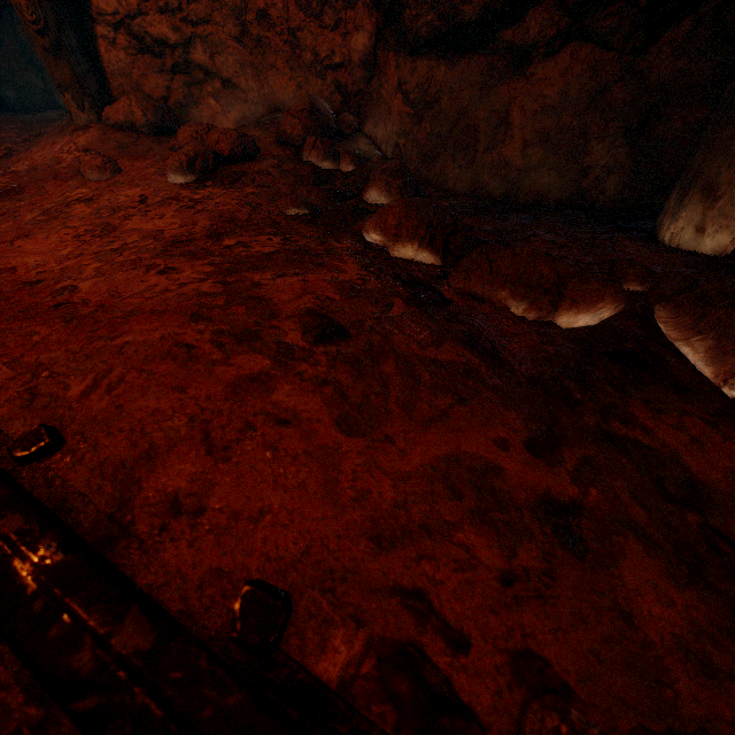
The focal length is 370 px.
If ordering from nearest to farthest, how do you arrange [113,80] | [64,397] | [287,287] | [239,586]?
[239,586]
[64,397]
[287,287]
[113,80]

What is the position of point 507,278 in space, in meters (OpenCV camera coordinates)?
(0.39, -0.25, 1.03)

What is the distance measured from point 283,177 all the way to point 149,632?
206cm

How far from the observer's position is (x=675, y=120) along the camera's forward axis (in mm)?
1482

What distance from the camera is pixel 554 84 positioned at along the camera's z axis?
1627 millimetres

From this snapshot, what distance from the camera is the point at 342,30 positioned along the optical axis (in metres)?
2.17

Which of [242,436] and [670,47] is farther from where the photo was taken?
[670,47]

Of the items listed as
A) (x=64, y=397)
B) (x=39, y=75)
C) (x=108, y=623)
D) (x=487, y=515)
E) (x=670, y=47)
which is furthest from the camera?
(x=39, y=75)

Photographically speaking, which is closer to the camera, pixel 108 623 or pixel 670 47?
pixel 108 623

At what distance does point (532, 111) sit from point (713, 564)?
1857 millimetres

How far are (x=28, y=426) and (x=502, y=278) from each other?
1.09 meters

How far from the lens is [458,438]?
2.08 ft

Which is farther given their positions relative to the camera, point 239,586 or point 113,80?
point 113,80

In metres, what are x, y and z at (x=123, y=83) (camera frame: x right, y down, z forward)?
(-1.69, -1.97, 2.55)

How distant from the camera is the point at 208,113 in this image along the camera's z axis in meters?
2.77

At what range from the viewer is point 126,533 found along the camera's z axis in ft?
1.57

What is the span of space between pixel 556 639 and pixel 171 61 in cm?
361

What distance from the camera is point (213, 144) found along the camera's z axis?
6.56 ft

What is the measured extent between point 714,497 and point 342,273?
1004 mm

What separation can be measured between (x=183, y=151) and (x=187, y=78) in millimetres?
1265

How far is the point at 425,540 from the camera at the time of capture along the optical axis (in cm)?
50

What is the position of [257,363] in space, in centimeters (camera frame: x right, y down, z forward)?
(-21, -1, 70)

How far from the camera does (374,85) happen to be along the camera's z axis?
7.14ft
